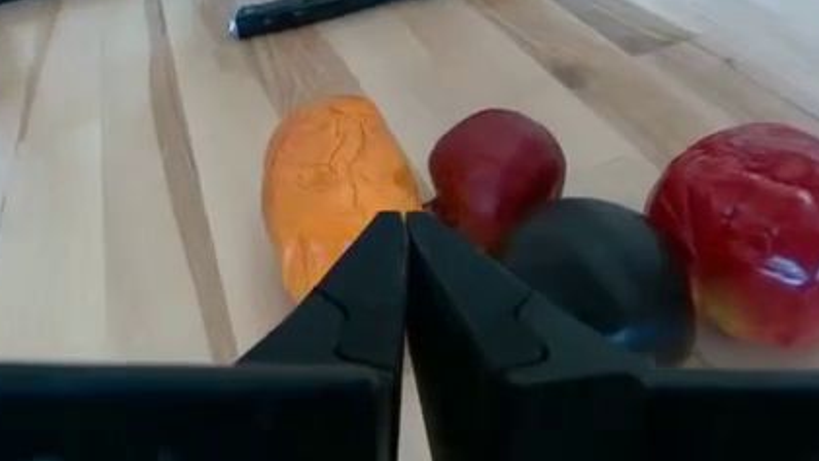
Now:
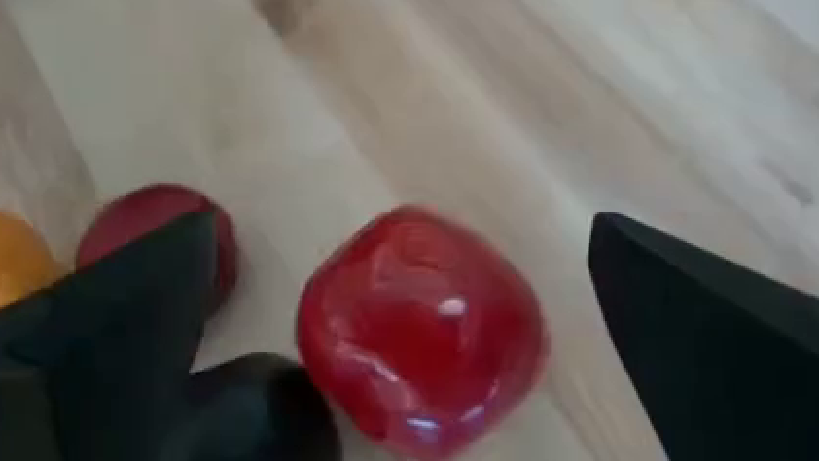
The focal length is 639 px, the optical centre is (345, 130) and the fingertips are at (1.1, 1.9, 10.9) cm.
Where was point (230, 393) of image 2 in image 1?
[608, 207]
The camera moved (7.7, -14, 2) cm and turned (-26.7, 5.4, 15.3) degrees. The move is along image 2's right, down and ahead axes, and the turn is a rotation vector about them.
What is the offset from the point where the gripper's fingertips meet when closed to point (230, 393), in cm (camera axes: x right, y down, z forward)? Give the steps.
Same point in image 1: (608, 207)
Lens distortion: small
With the camera's turn undone = (608, 207) rotated by (26.7, -5.4, -15.3) degrees = (527, -164)
Disparity in y = -164 − 393 = -557 px
Pixels from centre = -164 − 130 = -294 px
Depth = (focal length × move down − pixels from centre × move ahead) / disparity = (639 × (-14) − (-294) × 2) / (-557) = (-8946 − (-588)) / (-557) = -8358 / (-557) = 15.0 cm
Right of the camera = (x − centre x) × depth / focal length = (230 − 345) × 15.0 / 639 = -2.7 cm
Down from the camera = (y − centre y) × depth / focal length = (393 − 130) × 15.0 / 639 = 6.2 cm
From the fingertips = (right, down, depth) − fingertips = (-2.7, 6.2, 15.0) − (1.1, 1.9, 10.9) = (-3.8, 4.3, 4.1) cm
Would the fingertips close on that exact spot? no
